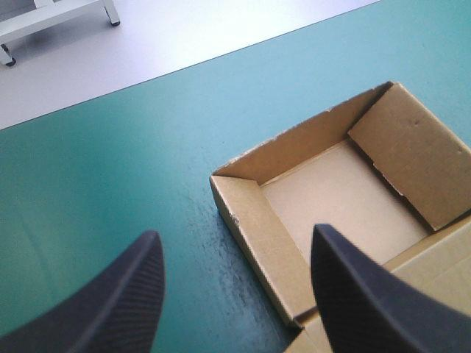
[INFO] the box @ (331, 191) left-right relation to gripper: right
[INFO] the box @ (331, 191) ahead of fingertips along the approach axis: 38 centimeters
